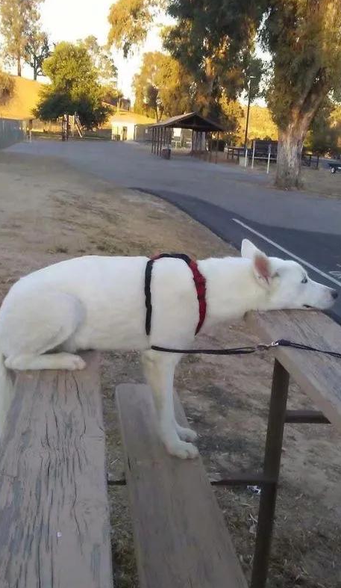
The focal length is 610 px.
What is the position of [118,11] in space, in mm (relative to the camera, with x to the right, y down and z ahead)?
(-4234, -22868, 49601)

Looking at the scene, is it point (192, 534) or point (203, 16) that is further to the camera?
point (203, 16)

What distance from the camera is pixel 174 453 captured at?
3088 millimetres

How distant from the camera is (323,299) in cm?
320

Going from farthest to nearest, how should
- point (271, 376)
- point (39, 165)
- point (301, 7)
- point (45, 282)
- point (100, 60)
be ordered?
1. point (100, 60)
2. point (39, 165)
3. point (301, 7)
4. point (271, 376)
5. point (45, 282)

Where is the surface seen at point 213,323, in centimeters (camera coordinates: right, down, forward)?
(21, 15, 309)

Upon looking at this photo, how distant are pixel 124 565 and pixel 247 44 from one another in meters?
24.6

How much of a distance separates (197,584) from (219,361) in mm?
3899

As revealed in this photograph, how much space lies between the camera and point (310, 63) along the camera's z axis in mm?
22228

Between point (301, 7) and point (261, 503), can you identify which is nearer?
point (261, 503)

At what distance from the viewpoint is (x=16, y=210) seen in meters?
13.0

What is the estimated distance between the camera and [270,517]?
3.15 m

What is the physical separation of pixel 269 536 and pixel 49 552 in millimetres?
1831

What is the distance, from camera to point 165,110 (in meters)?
68.3

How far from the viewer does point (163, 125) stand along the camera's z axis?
4313 centimetres

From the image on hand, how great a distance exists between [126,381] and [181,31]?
27.7 metres

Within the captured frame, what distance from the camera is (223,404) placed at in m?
5.15

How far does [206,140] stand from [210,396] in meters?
50.1

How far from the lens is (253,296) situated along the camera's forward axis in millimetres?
3066

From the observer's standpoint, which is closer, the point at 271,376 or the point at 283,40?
the point at 271,376

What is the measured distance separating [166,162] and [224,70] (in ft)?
41.8

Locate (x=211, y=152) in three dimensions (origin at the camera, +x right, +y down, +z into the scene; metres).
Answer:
(3.25, -11.21, 48.40)

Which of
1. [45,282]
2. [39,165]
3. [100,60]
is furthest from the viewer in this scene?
[100,60]
